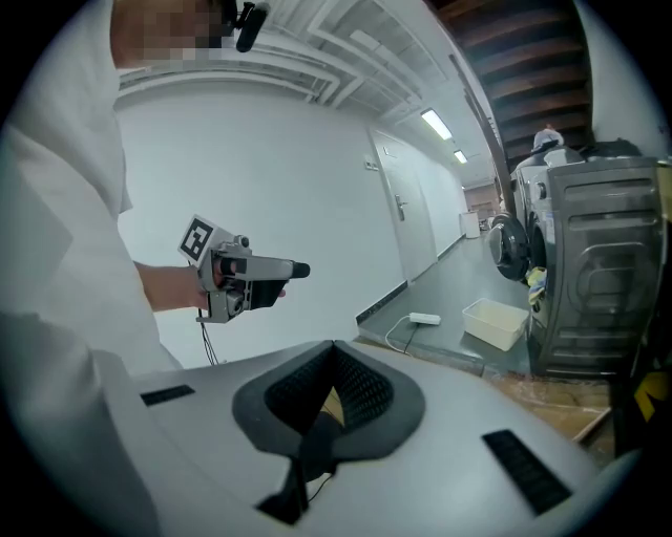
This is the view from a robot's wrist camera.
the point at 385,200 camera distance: 5.6 feet
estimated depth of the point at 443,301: 4.3 feet
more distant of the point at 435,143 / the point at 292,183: The point at 435,143
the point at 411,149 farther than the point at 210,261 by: 7.1 feet
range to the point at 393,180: 6.1 feet
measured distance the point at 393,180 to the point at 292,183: 4.6 feet
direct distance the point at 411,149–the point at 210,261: 11.1 feet
